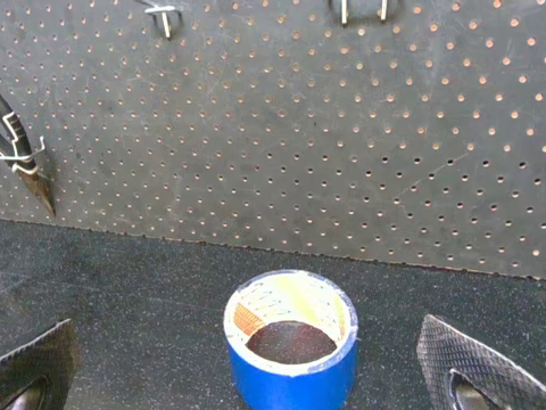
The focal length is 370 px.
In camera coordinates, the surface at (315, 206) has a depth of 14.5 in.
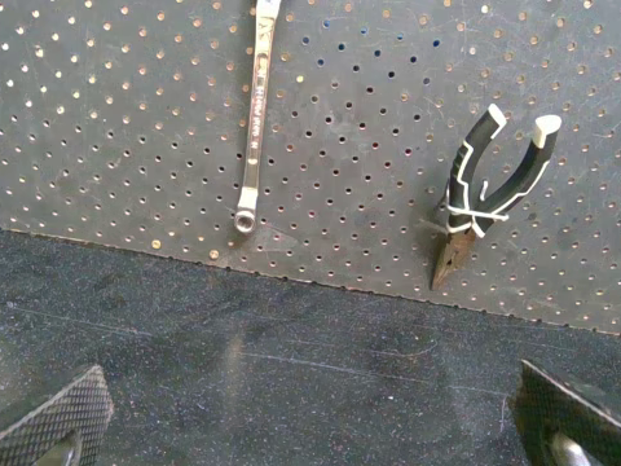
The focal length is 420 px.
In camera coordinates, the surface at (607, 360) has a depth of 13.9 in.
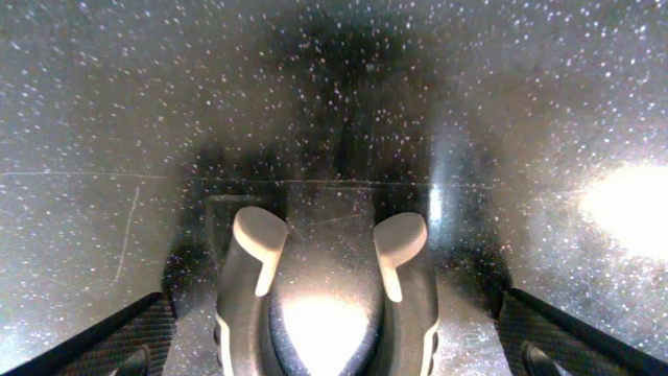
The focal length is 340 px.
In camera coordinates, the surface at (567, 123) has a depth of 3.1 in.
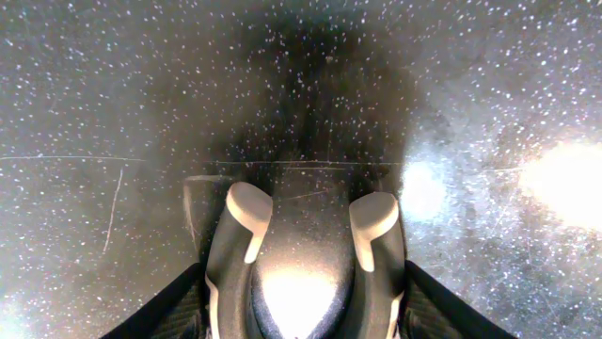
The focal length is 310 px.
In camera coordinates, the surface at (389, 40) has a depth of 2.8 in.
